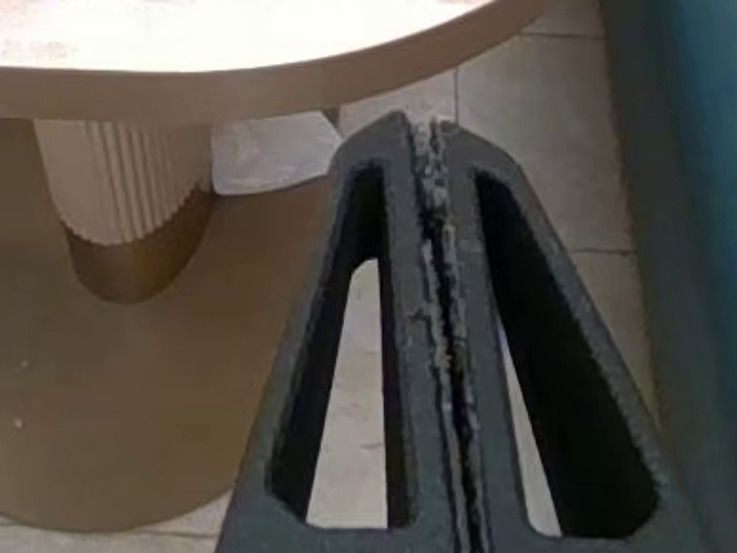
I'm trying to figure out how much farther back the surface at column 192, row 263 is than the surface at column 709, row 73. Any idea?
0.412 m
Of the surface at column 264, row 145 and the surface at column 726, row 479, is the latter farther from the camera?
no
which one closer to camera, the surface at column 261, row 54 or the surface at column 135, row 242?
the surface at column 261, row 54
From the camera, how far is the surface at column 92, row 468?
1.077 m
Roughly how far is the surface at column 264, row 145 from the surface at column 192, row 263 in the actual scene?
0.152 m
